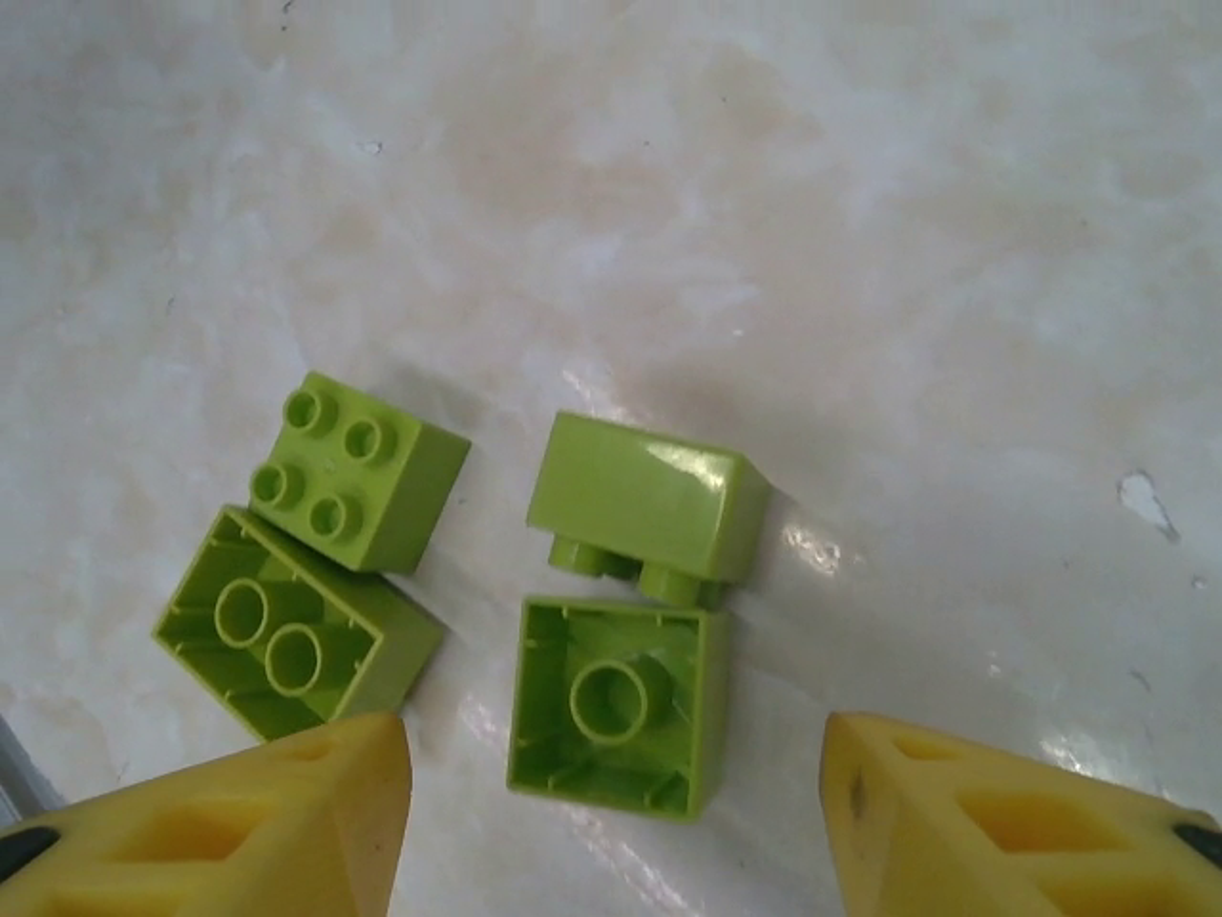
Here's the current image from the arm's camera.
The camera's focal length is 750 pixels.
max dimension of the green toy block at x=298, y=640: 0.051 meters
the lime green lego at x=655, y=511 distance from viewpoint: 0.113 meters
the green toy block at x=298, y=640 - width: 0.035 meters
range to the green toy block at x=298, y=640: 0.145 meters
